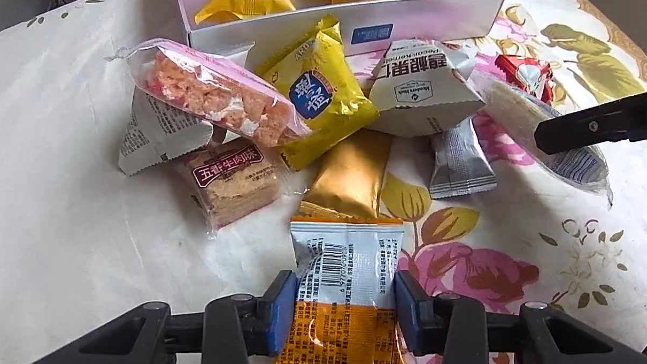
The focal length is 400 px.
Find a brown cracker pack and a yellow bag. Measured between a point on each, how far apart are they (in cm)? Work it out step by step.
Brown cracker pack: at (230, 180), depth ≈ 18.6 cm
Yellow bag: at (321, 91), depth ≈ 20.5 cm
Difference across the image ≈ 6.4 cm
Depth difference = 20.5 - 18.6 = 1.9 cm
Distance = sqrt(difference across the image^2 + depth difference^2) = sqrt(6.4^2 + 1.9^2) = 6.7 cm
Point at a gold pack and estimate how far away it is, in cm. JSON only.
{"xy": [350, 174], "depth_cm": 20.9}
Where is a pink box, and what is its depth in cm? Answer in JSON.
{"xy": [347, 30], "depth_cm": 25.3}
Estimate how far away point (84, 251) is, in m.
0.174
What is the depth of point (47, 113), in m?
0.216
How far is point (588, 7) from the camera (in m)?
0.421
